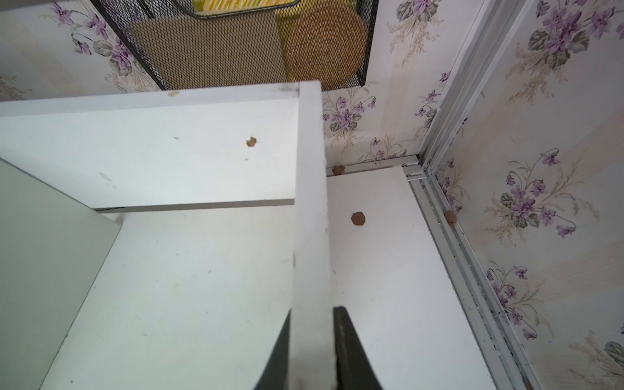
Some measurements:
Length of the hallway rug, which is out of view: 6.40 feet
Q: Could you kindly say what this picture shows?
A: It shows white panels with a few small brown bits, set against purple floral wallpaper, with dark gripper tips at the bottom edge.
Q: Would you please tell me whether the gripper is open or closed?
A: It's hard to tell; the panel edge partly hides it.
Q: How far does the brown crumb at 357,217 lie from the point of view of this shot? Report lengths in centimeters.
A: 46.7 cm
Q: In this picture, how far from the camera is the surface at 96,113? Report lengths in centimeters.
A: 11.3 cm
Q: Next: depth of the surface at 553,377 minus depth of the surface at 261,299. Report lengths in centimeters.
A: 18.1 cm
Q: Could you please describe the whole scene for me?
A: White panels form what looks like an open compartment or shelf unit, with one panel edge running down the middle of the view. A few small brown bits are scattered on and around the white surfaces. Behind them are walls with purple floral wallpaper, and a dark mesh holder with brown and yellow items sits at the top.
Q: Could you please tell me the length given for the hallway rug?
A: The hallway rug's length is given as 6.40 feet.
Q: distance from camera to the surface at 237,245? Report lengths in centimeters.
A: 18.0 cm
